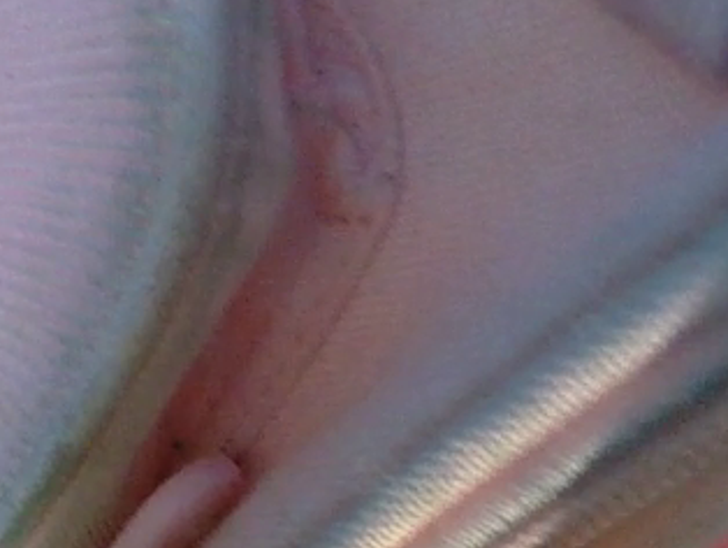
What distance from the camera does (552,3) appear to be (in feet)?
0.31

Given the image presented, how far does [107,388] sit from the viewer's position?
9.7cm

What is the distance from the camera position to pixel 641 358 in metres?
0.07

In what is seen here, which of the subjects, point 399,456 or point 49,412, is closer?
point 399,456

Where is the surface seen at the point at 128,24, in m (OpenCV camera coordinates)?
(-0.027, -0.028, 0.103)

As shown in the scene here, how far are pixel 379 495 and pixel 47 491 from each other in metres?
0.04

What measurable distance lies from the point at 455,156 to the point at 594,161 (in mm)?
14

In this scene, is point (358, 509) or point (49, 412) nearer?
point (358, 509)

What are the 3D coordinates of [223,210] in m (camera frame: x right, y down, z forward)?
(-0.015, -0.007, 0.097)

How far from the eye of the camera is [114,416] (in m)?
0.10

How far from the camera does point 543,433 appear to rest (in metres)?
0.08

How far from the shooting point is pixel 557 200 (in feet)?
0.30

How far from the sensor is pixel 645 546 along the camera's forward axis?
0.09m

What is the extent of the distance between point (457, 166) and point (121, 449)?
4.8 centimetres

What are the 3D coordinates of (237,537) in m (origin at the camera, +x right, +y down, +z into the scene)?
(-0.012, 0.025, 0.086)

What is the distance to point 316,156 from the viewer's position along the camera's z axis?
0.335 feet

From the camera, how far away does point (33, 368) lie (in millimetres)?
104

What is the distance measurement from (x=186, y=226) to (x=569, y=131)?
4.0 cm

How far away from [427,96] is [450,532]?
0.05m

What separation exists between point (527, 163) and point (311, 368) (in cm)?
3.2

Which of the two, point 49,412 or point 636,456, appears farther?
point 49,412
